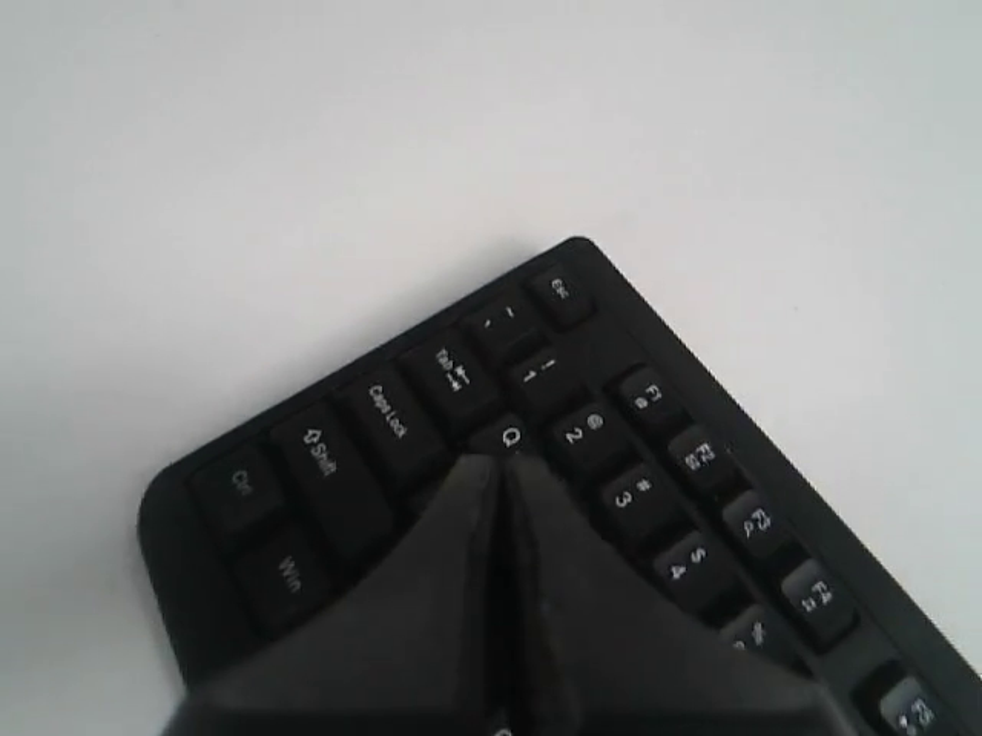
How much approach distance remains between the fingertips and the keyboard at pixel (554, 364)? I need it in centimeters. No need to be exact. Leave out the unit.

8

